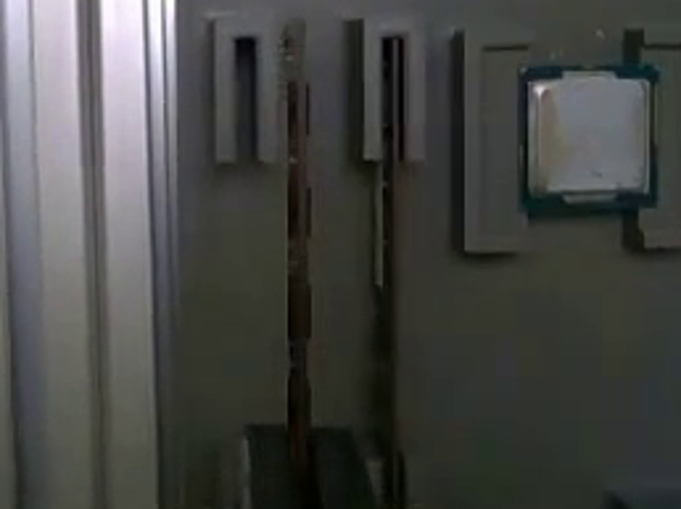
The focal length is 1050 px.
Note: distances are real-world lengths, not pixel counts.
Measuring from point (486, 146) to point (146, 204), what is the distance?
0.293ft

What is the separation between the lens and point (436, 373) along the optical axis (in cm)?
28.7

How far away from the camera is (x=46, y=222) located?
0.886 ft

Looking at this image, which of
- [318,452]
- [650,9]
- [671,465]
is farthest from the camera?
[671,465]

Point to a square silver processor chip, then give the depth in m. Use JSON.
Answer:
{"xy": [592, 135], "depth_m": 0.271}

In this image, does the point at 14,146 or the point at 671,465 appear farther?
the point at 671,465

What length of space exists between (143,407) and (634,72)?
155 millimetres

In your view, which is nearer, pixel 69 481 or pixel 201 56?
pixel 201 56

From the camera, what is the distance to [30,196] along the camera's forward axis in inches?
10.59

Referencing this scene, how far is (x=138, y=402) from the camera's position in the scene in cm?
28.2

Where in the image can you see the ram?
[296, 243]

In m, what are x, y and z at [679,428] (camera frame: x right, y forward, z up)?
(0.091, 0.301, -0.046)

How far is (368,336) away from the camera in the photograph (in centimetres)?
28.1

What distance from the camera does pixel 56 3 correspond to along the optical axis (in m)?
0.261

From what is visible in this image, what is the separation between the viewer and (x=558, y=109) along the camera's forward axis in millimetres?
268

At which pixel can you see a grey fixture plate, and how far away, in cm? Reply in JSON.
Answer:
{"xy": [537, 365], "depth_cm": 29.1}

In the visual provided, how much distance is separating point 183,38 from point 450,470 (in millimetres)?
135

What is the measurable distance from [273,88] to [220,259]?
4.8 centimetres

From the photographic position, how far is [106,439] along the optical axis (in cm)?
28.3

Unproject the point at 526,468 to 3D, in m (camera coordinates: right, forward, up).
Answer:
(0.049, 0.296, -0.057)
